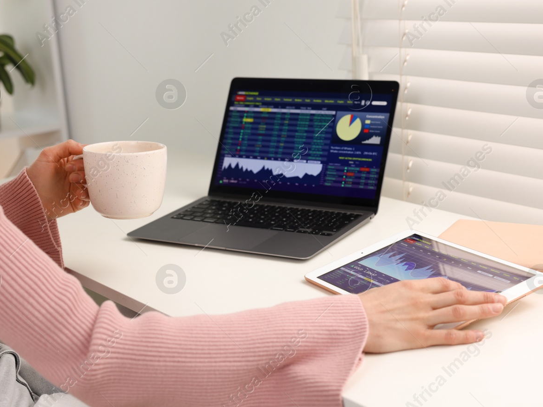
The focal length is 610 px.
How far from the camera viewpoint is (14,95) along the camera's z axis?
7.58ft

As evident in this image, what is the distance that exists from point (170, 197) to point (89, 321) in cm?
67

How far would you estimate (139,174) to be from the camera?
0.90 m

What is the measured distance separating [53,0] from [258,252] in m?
1.50

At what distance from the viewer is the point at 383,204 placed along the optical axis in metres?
1.19

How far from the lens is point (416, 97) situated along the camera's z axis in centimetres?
126

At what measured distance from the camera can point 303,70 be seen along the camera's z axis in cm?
145

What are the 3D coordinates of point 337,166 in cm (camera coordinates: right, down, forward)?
(12, -7, 114)

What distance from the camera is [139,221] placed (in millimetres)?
1155

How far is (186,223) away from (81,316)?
49cm

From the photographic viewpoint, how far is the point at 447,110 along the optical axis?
1.22 m

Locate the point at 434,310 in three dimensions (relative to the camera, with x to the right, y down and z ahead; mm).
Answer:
(188, 123, 710)

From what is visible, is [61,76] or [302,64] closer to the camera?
[302,64]

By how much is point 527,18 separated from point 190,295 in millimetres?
745

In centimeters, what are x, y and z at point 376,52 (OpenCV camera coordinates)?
(22, -32, 130)

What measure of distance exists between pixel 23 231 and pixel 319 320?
55 cm

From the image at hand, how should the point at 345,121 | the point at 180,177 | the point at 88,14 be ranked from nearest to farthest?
the point at 345,121 < the point at 180,177 < the point at 88,14

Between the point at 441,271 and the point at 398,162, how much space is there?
526 mm

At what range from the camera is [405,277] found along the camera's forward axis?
32.5 inches

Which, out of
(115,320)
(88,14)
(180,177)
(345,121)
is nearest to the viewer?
(115,320)

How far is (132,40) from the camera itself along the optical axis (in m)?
1.85

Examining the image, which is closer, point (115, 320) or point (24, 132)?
point (115, 320)
